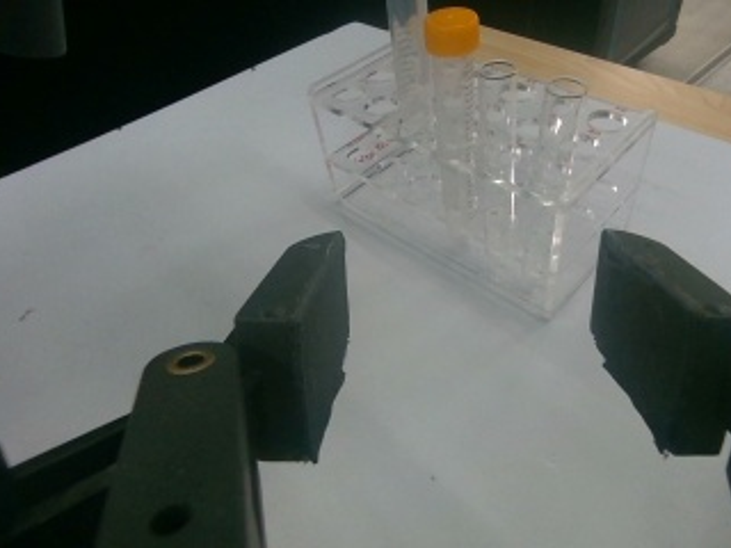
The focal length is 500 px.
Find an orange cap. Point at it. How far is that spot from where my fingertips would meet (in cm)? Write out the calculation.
Where the fingertips would meet: at (474, 302), depth ≈ 11.2 cm
Orange cap: at (451, 26), depth ≈ 18.0 cm
Ahead = object depth - fingertip depth = 18.0 - 11.2 = 6.8 cm
Right of the fingertips ≈ -0.3 cm
Down from the fingertips ≈ -9.7 cm
Total distance = √(ahead² + right² + down²) = √(6.8² + (-0.3)² + (-9.7)²) = 11.8 cm
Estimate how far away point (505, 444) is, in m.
0.199
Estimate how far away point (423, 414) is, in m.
0.210
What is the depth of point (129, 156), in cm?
35.9
